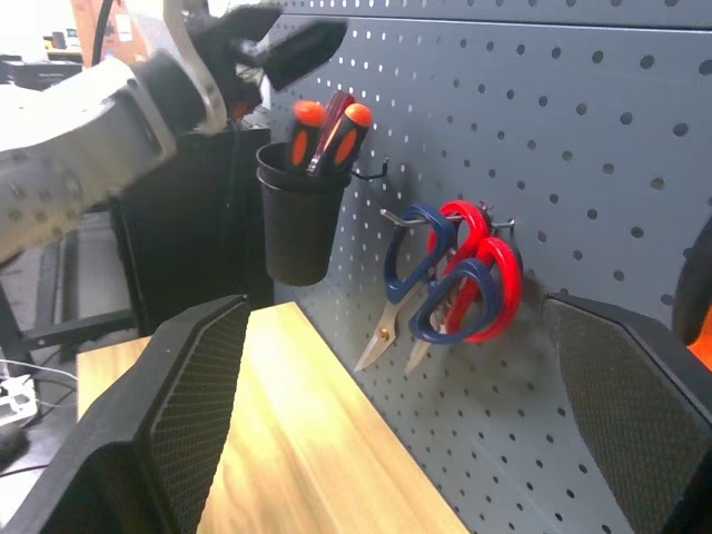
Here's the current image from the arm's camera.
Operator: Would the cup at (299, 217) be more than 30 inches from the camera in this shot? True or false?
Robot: False.
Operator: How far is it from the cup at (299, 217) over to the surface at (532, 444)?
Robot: 9.2 inches.
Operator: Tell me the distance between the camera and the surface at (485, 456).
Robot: 12.8 inches.
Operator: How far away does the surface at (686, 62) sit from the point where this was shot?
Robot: 6.6 inches.
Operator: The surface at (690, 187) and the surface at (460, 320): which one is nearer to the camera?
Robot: The surface at (690, 187).
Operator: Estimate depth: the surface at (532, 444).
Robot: 11.1 inches.
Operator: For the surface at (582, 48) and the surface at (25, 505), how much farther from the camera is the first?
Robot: 6.0 inches.
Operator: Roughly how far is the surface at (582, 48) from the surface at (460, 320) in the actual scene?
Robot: 6.6 inches.
